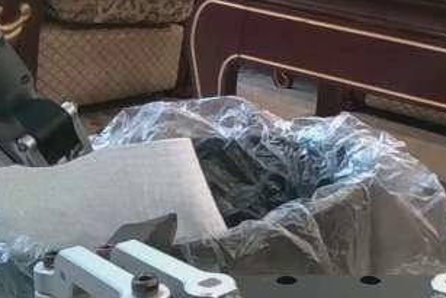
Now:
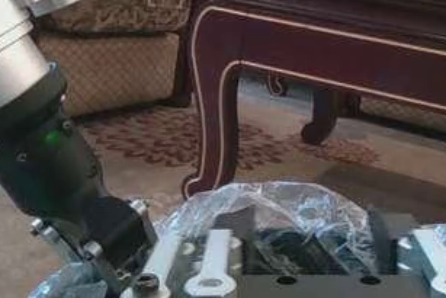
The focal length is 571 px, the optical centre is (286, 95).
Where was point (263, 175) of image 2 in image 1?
hidden
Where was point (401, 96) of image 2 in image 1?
[400, 93]
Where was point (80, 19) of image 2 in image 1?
[82, 10]
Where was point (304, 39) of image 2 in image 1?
[303, 34]
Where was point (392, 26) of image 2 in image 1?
[393, 22]
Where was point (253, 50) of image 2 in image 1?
[253, 43]
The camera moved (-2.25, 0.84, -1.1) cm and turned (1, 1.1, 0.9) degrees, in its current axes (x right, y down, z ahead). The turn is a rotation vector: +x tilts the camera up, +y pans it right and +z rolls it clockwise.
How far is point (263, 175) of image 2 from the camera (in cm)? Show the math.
Same point in image 1: hidden, so can't triangulate
Depth by eye ≈ 143.3 cm
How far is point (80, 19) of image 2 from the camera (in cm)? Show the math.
Same point in image 1: (82, 10)
Lens distortion: small
Corrected for the turn = (82, 10) rotated by (-1, -1.1, -0.9) degrees = (69, 23)
Shift in x = 69 - 80 = -11 px
Pixels from centre = 69 - 286 = -217 px
Depth = (focal length * move right - pixels from centre * move ahead) / shift = (571 * (-2.25) - (-217) * (-1.1)) / (-11) = (-1284.75 - 238.7) / (-11) = -1523.45 / (-11) = 138.5 cm
